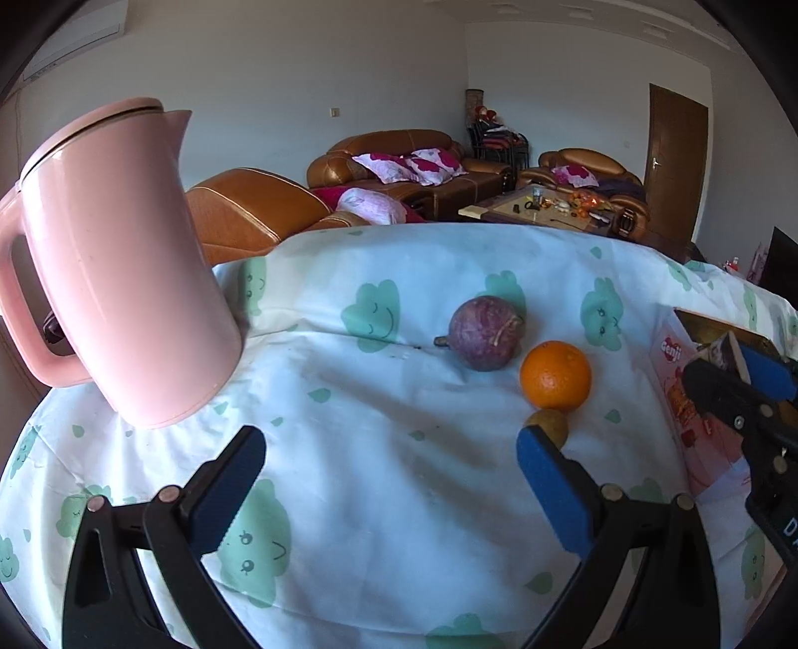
The purple fruit located at x=486, y=330 and the orange located at x=555, y=377: distance (millimetres)? Leave out the unit. 50
At what distance from the camera does the orange located at x=555, y=377 appear (millimetres)? Leave out the unit. 156
open gripper how much for the purple fruit (millimetres)? Leave out the unit. 46
Give me the depth of the purple fruit. I need it in millimetres. Leave out the unit. 173
